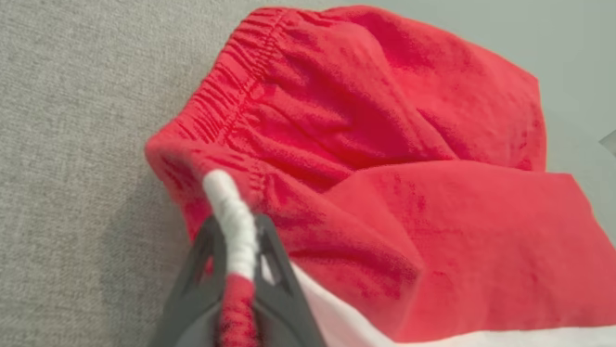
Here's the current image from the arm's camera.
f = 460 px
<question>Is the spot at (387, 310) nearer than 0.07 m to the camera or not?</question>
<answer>No</answer>
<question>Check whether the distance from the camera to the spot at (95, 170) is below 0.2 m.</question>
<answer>Yes</answer>
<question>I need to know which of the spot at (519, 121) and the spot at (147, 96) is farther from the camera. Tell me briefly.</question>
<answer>Looks like the spot at (519, 121).</answer>
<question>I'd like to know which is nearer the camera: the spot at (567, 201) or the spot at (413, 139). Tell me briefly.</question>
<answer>The spot at (413, 139) is closer to the camera.</answer>
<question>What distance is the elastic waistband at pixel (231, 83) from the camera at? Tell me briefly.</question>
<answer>Close to 0.166 m.</answer>
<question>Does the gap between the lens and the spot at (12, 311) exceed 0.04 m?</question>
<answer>Yes</answer>
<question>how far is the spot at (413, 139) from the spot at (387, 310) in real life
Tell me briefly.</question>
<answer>I'd say 0.071 m.</answer>
